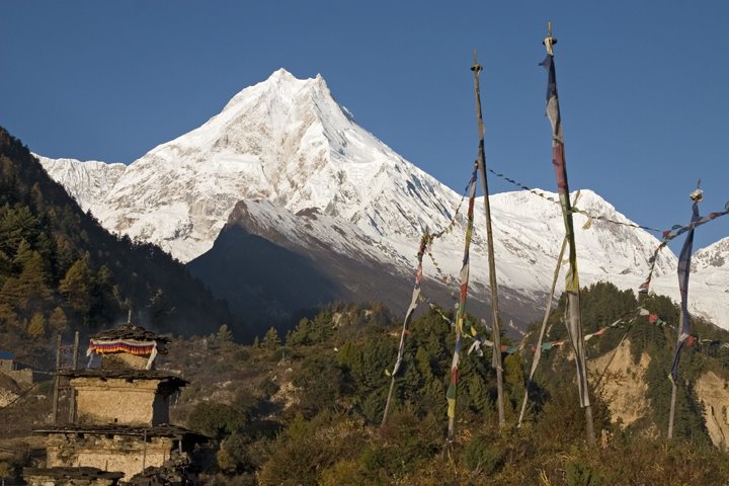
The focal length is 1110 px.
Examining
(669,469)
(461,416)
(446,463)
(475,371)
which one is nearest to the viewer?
(669,469)

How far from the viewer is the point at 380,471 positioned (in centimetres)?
3062

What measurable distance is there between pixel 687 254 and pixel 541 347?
497 cm

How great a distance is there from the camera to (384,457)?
102 ft

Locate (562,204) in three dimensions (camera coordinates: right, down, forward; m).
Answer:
(4.96, -0.98, 27.91)

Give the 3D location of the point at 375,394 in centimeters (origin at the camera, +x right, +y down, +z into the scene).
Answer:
(58, 827, 6084)

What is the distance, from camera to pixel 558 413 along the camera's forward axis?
33.0m

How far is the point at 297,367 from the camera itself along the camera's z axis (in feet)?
229

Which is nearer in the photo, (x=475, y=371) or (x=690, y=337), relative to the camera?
(x=690, y=337)

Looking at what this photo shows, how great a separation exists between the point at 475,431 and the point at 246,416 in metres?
25.8

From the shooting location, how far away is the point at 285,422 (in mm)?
58781

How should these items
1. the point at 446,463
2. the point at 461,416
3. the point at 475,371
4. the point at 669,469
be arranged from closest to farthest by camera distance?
the point at 669,469 → the point at 446,463 → the point at 461,416 → the point at 475,371

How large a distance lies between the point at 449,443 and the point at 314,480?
5127 millimetres

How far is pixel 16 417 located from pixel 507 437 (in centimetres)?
3643

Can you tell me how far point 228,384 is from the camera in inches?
2736

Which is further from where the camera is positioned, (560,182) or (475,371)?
(475,371)

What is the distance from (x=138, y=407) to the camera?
92.2 feet

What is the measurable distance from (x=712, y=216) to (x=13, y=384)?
5077 centimetres

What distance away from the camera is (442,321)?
75.6 metres

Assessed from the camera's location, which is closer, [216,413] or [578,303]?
[578,303]

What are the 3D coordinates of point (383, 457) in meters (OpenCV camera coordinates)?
(0.52, 6.00, 31.20)

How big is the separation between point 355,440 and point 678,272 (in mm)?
11837

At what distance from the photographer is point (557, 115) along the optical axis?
28469mm
